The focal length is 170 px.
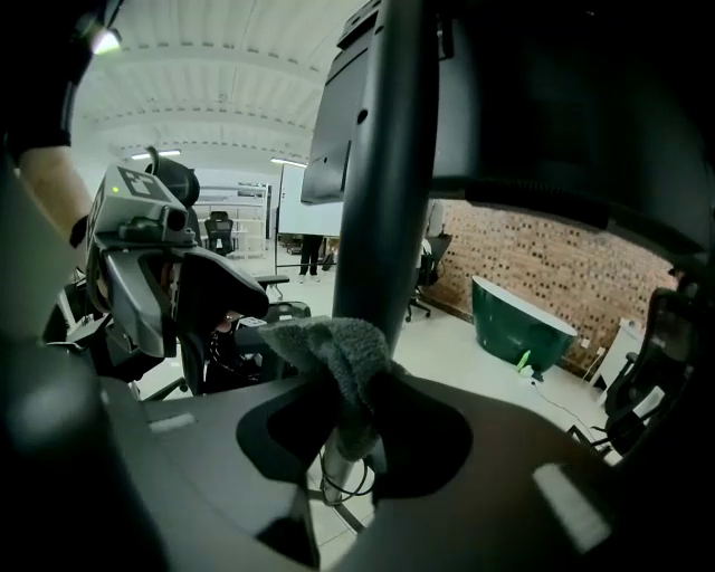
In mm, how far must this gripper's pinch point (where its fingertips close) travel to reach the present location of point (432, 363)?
1505

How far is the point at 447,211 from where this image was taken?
6.934ft

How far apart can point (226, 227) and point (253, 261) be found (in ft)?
4.322

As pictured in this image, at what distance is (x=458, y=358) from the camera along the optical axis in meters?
1.375

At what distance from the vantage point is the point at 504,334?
4.172ft

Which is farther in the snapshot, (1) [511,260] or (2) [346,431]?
(1) [511,260]

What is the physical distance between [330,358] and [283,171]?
230.9 cm

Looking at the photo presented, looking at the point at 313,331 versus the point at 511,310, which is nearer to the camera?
the point at 313,331

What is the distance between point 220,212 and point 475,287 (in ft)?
12.676

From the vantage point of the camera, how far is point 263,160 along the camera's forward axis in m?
3.422

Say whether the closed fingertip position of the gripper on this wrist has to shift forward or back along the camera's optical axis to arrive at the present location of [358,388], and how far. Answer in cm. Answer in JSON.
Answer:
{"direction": "back", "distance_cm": 1.9}

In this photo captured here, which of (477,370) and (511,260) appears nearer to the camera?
(477,370)

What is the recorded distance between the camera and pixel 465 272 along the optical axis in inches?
80.65

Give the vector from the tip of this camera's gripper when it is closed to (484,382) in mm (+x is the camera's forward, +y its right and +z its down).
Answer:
(963, 1033, 747)

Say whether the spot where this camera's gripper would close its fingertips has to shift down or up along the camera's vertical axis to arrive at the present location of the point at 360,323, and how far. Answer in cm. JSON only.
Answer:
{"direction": "up", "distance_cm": 3.1}

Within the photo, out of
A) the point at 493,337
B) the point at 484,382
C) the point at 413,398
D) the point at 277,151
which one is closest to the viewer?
the point at 413,398

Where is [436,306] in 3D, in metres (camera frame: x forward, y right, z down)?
(2.408, 1.181, 0.335)

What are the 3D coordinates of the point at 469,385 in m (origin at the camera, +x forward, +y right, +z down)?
(1.057, 0.869, 0.791)

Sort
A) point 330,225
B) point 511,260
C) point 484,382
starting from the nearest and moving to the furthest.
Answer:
point 484,382, point 511,260, point 330,225

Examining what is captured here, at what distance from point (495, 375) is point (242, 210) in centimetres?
557.5

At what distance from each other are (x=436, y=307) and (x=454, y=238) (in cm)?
104.1

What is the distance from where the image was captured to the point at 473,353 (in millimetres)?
1439

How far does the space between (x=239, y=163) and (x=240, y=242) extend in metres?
2.058

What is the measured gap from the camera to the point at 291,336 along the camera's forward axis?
0.325ft

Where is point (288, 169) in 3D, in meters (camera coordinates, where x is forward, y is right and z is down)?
(1.729, -0.843, -1.402)

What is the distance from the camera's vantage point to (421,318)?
6.673ft

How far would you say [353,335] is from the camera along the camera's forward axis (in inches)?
3.64
